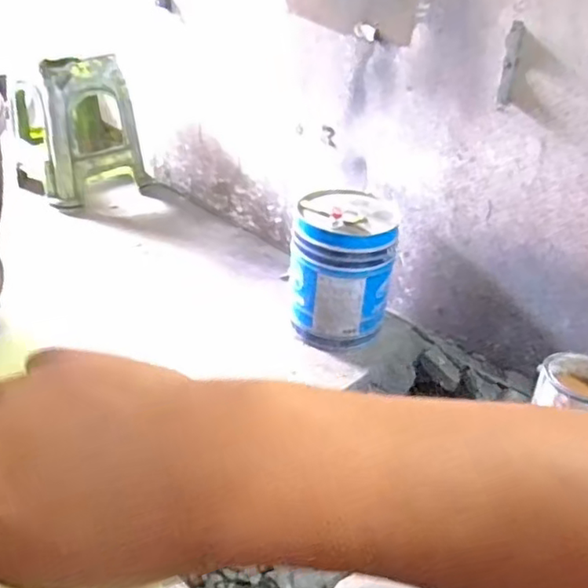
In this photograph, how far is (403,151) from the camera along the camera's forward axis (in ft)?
5.417

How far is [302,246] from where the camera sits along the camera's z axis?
5.160 ft

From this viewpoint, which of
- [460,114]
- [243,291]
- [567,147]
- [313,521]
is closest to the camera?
[313,521]

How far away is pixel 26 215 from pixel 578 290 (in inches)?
72.50

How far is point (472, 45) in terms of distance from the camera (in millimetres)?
1407

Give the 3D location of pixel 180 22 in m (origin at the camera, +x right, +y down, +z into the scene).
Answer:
(-0.397, -0.956, 2.193)

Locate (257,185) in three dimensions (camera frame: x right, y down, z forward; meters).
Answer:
(-0.128, -0.385, 2.198)

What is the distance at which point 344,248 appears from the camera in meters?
1.500

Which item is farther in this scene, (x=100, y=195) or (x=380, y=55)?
(x=100, y=195)

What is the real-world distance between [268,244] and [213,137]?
45.6cm

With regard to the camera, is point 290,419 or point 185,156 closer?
point 290,419

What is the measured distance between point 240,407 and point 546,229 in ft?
4.615

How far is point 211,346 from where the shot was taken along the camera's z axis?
68.86 inches

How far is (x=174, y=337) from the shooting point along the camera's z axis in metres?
1.782

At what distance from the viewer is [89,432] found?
18.9 cm

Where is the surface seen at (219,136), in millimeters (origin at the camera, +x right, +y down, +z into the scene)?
(-275, -583, 2289)

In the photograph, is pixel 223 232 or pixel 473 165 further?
pixel 223 232

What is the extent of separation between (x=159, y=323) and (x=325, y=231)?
1.999 ft

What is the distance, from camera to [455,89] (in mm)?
1480

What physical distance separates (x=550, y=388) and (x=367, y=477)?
1.208 m

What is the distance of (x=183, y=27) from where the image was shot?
7.193ft

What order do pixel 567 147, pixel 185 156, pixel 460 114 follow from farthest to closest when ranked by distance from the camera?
pixel 185 156 → pixel 460 114 → pixel 567 147

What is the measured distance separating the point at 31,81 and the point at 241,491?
261.0 cm
